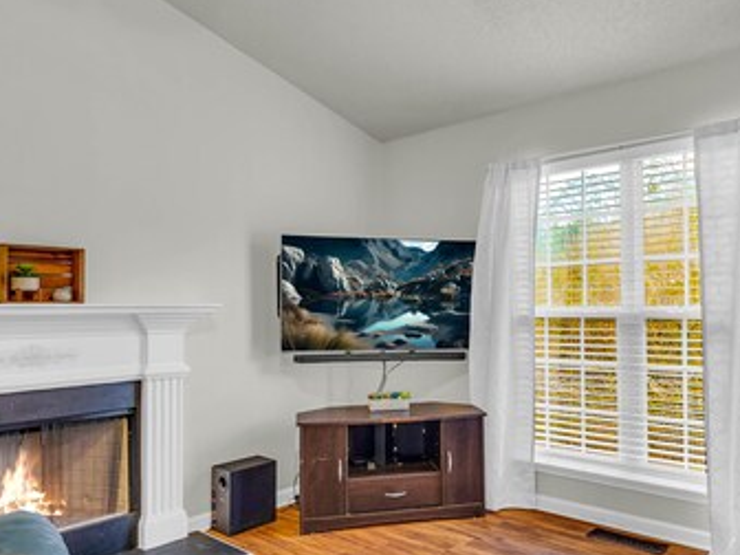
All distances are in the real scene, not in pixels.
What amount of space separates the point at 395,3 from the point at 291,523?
9.52 feet

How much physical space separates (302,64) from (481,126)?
1183mm

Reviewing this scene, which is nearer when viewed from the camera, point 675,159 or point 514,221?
point 675,159

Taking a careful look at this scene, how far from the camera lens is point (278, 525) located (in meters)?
3.32

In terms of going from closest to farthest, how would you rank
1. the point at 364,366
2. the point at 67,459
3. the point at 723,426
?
the point at 723,426 → the point at 67,459 → the point at 364,366

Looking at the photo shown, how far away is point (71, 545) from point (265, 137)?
2.44m

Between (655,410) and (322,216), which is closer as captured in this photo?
(655,410)

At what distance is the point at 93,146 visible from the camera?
3039mm

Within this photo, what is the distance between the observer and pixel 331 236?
12.1 feet

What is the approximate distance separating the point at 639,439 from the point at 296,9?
9.74 ft

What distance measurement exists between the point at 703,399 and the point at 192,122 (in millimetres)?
3143

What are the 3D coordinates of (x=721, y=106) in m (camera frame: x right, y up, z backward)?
(1.75, 0.84, -2.63)

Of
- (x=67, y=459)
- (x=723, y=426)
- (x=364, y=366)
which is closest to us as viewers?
(x=723, y=426)

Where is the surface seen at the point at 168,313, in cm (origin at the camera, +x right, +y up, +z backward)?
(-102, -20, -309)

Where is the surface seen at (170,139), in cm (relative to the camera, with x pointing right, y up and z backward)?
(-106, 75, -330)

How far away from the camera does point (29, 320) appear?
2733 millimetres

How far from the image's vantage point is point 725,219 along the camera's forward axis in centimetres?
255

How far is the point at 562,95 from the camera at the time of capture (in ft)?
10.8

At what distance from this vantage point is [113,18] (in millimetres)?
3135

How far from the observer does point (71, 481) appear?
9.74ft

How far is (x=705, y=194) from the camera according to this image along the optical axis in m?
2.61

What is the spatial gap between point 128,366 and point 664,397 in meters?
2.81
